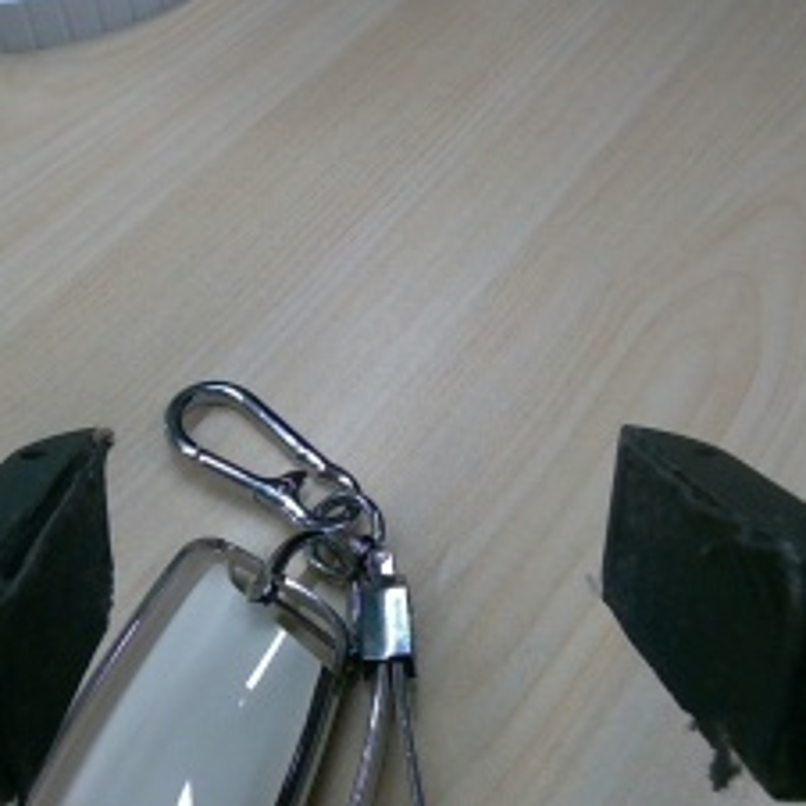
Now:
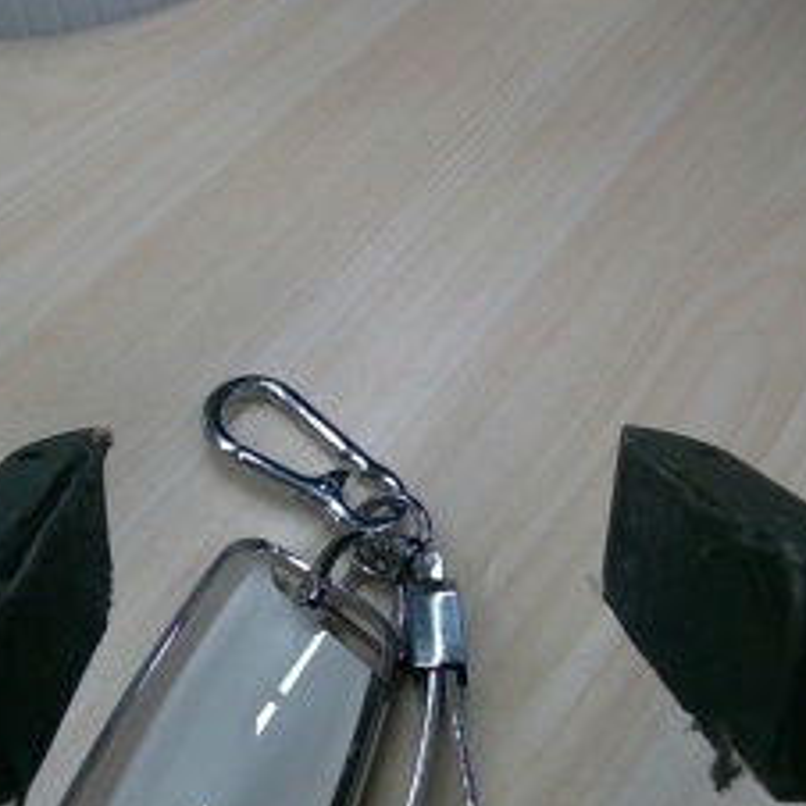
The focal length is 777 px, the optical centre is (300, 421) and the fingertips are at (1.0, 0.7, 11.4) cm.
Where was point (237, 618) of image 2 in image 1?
[194, 615]
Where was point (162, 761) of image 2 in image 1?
[120, 754]
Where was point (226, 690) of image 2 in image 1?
[183, 685]
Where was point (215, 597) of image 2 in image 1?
[173, 595]
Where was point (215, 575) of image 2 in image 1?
[173, 574]
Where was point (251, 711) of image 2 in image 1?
[206, 705]
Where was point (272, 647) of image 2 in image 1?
[228, 643]
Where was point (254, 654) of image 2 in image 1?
[211, 650]
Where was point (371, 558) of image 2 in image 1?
[328, 556]
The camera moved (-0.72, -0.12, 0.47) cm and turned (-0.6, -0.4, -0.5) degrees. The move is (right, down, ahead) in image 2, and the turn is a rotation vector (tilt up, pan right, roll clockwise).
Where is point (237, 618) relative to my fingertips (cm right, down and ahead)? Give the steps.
Match in image 1: (194, 615)
Lens distortion: small
Without the rotation = (194, 615) rotated by (0.6, 0.4, 0.5) degrees = (198, 605)
Disparity in x = 198 - 237 = -39 px
Pixels from centre = 198 - 300 = -102 px
Depth = (focal length · move right - pixels from centre · move ahead) / disparity = (777 · (-0.72) - (-102) · 0.47) / (-39) = (-559.44 - (-47.94)) / (-39) = -511.5 / (-39) = 13.1 cm
Right of the camera = (x - centre x) · depth / focal length = (237 - 300) · 13.1 / 777 = -1.1 cm
Down from the camera = (y - centre y) · depth / focal length = (618 - 421) · 13.1 / 777 = 3.3 cm
Offset = (right, down, depth) - fingertips = (-1.1, 3.3, 13.1) - (1.0, 0.7, 11.4) = (-2.1, 2.6, 1.7) cm
Is that point where the fingertips would close? no
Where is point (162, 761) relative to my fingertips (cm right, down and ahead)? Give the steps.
Match in image 1: (120, 754)
Lens distortion: small
Without the rotation = (120, 754) rotated by (0.6, 0.4, 0.5) degrees = (124, 742)
Disparity in x = 124 - 162 = -38 px
Pixels from centre = 124 - 300 = -176 px
Depth = (focal length · move right - pixels from centre · move ahead) / disparity = (777 · (-0.72) - (-176) · 0.47) / (-38) = (-559.44 - (-82.72)) / (-38) = -476.72 / (-38) = 12.5 cm
Right of the camera = (x - centre x) · depth / focal length = (162 - 300) · 12.5 / 777 = -2.2 cm
Down from the camera = (y - centre y) · depth / focal length = (761 - 421) · 12.5 / 777 = 5.5 cm
Offset = (right, down, depth) - fingertips = (-2.2, 5.5, 12.5) - (1.0, 0.7, 11.4) = (-3.2, 4.8, 1.1) cm
Is that point where the fingertips would close? no
